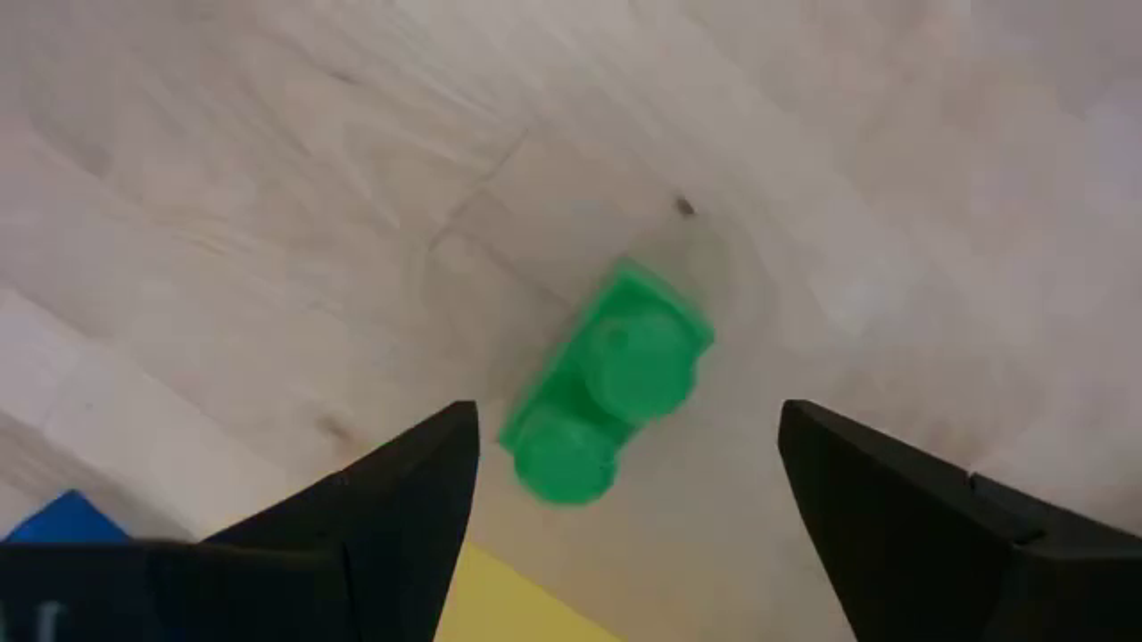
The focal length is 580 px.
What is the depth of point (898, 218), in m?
0.160
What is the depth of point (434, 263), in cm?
16.8
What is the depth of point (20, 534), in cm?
18.9
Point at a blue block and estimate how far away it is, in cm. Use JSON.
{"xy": [68, 523], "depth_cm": 19.6}
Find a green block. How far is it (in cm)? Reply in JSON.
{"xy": [616, 380], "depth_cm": 14.4}
